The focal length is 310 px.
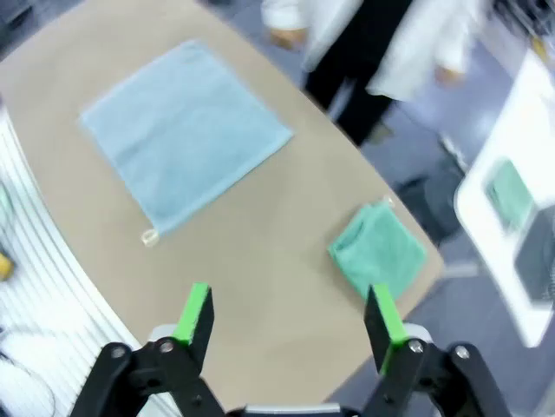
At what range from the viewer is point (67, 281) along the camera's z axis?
613 mm

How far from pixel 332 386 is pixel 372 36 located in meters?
0.83

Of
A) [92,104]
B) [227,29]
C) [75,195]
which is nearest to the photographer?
[75,195]

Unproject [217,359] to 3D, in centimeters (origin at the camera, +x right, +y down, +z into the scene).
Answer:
(-11.5, 26.1, 53.0)

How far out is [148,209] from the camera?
0.56m

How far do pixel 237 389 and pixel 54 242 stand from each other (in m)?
0.54

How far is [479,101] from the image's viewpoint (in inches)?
81.85

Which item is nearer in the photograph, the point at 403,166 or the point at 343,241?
the point at 343,241

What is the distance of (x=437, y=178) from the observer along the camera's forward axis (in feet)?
4.21

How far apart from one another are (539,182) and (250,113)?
3.346 ft

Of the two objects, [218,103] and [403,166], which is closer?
[218,103]

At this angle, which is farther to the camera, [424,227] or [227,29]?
[424,227]

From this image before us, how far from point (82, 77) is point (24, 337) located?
0.65 meters

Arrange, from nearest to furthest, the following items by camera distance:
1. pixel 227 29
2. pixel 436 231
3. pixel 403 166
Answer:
pixel 227 29 < pixel 436 231 < pixel 403 166

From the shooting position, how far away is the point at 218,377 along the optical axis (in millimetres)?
523

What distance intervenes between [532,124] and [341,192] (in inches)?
37.03

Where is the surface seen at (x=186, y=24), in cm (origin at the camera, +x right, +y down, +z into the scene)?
(-23.5, -48.1, 66.4)

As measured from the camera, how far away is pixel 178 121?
1.990 ft

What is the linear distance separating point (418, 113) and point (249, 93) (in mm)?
1631

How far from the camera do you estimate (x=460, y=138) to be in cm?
193.0

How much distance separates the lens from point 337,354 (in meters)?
0.58

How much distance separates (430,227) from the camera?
4.269 ft

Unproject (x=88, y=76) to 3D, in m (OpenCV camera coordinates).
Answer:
(-0.446, -0.326, 0.585)
